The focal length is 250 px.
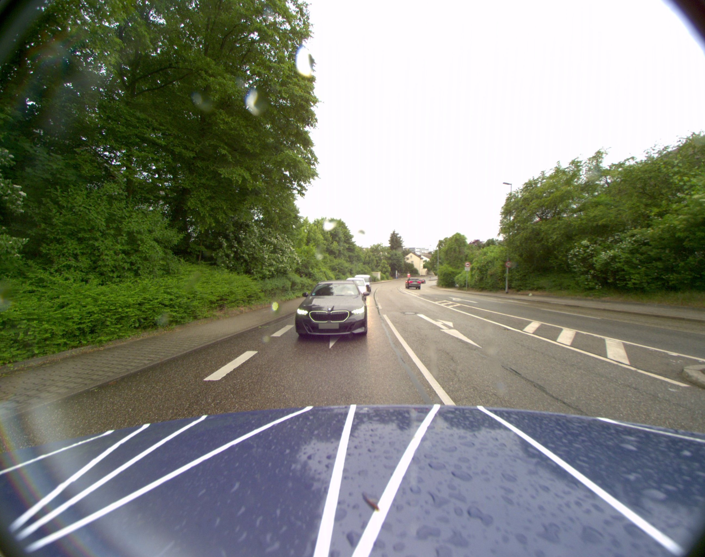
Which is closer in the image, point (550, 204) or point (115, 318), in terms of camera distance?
point (115, 318)

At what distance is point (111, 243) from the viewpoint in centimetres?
639

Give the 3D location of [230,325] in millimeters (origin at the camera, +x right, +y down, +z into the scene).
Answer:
(-4143, 1494, 8286)

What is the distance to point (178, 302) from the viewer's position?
23.1ft

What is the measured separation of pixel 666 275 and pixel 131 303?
20922mm

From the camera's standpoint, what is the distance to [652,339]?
6.57m

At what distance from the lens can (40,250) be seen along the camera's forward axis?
580cm

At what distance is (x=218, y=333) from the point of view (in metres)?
7.27

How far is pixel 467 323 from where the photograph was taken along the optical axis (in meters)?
8.99

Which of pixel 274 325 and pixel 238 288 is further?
pixel 238 288

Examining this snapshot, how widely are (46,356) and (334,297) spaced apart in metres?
6.24

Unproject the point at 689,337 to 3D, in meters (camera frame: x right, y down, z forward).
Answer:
(9.54, 1.59, 7.03)

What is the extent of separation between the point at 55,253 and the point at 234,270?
7.03m

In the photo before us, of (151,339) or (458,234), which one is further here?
(458,234)

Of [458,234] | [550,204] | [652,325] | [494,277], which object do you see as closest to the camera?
[652,325]

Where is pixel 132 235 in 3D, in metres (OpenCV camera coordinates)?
(-5.61, -1.16, 6.27)

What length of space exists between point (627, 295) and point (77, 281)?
23.0 metres

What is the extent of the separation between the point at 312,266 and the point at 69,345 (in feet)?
65.7

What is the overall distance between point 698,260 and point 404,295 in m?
15.8

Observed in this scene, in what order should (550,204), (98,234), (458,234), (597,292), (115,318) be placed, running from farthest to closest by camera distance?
(458,234) > (550,204) > (597,292) > (98,234) > (115,318)

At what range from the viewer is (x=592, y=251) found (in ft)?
47.7

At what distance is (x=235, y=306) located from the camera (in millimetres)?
10001

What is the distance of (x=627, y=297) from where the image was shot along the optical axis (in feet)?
44.2
